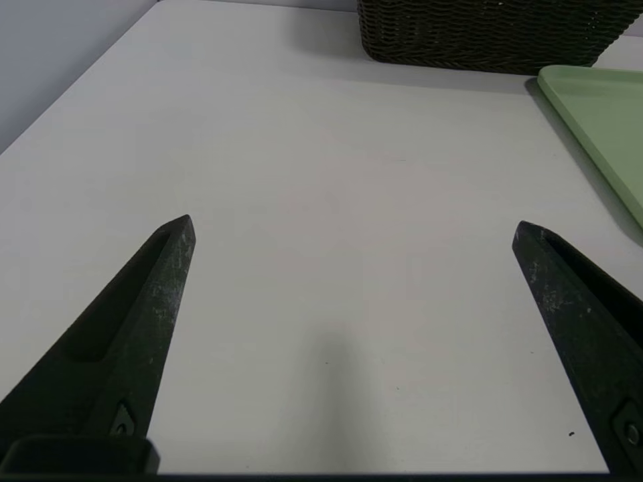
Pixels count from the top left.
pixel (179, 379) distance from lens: 18.5 centimetres
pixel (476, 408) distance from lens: 18.5 centimetres
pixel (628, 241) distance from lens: 26.8 centimetres
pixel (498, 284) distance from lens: 23.6 centimetres
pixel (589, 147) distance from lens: 33.2 centimetres
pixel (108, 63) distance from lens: 40.6 centimetres
